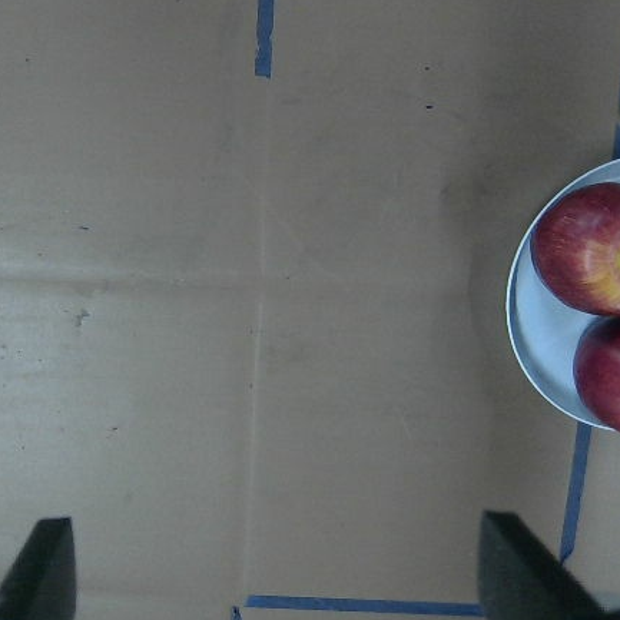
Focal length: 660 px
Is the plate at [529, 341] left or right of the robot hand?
The plate at [529, 341]? right.
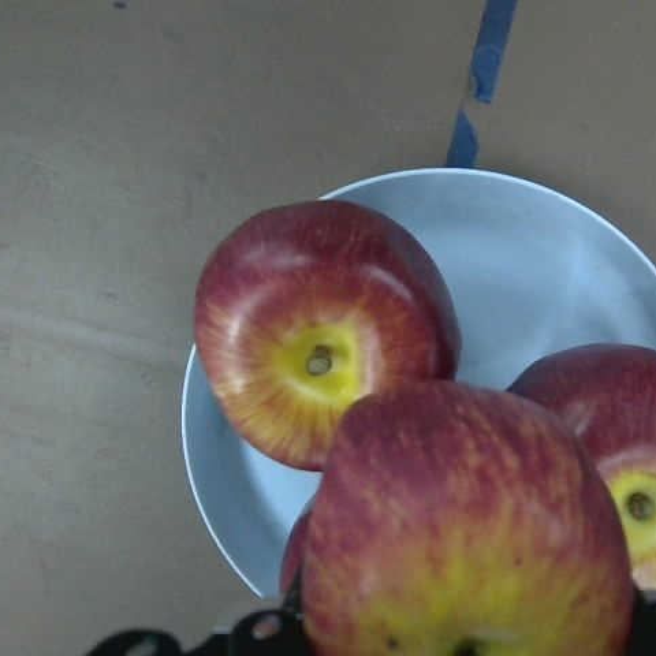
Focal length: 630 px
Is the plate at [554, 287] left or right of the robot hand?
The plate at [554, 287]? right.
